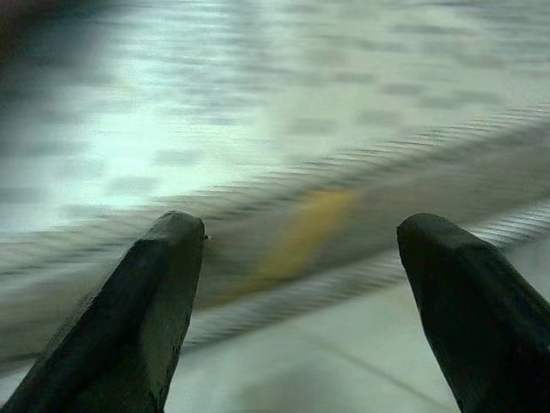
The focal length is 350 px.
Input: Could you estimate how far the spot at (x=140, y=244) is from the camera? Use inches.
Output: It's 2.9 in away.
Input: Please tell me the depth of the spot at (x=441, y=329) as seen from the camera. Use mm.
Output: Approximately 79 mm.
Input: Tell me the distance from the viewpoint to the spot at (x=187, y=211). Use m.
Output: Looks like 0.111 m.
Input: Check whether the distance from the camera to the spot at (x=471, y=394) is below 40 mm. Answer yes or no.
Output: no
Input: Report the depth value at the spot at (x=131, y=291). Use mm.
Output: The spot at (x=131, y=291) sits about 62 mm away.
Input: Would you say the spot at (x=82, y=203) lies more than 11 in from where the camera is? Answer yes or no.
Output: no
